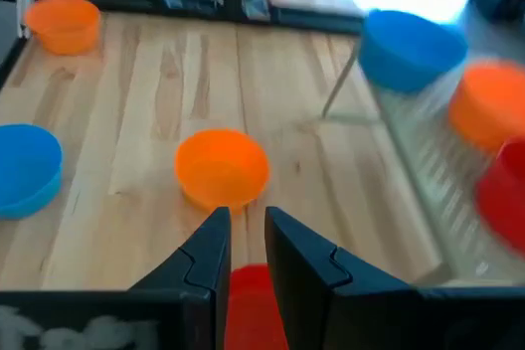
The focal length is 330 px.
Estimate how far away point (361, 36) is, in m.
0.39
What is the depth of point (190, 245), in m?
0.08
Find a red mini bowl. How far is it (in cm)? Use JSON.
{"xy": [509, 192], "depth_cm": 25.8}
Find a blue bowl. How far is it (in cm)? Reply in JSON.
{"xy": [3, 166], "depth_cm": 40.0}
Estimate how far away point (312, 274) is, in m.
0.07
